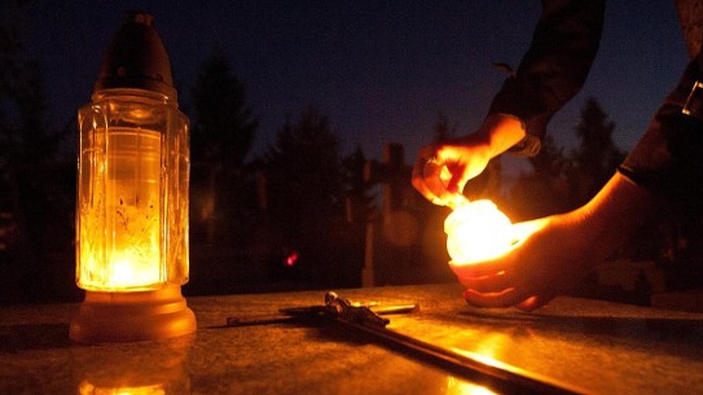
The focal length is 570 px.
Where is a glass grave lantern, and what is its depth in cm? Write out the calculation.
Location: (132, 196)
Endpoints: (130, 341), (135, 12)
Size in the image = sqrt((135 - 130)**2 + (341 - 12)**2) = 329 px
Physical size ~ 30.5 cm
Distance = focal length * physical size / size in the image = 570 * 30.5 / 329 = 52.8 cm
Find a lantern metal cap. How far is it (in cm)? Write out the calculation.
Location: (137, 58)
Endpoints: (130, 11), (141, 88)
Size in the image = sqrt((141 - 130)**2 + (88 - 11)**2) = 78 px
Physical size ~ 6.9 cm
Distance = focal length * physical size / size in the image = 570 * 6.9 / 78 = 50.4 cm
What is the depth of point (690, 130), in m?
0.481
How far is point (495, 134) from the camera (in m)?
0.704
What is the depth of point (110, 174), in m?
0.529
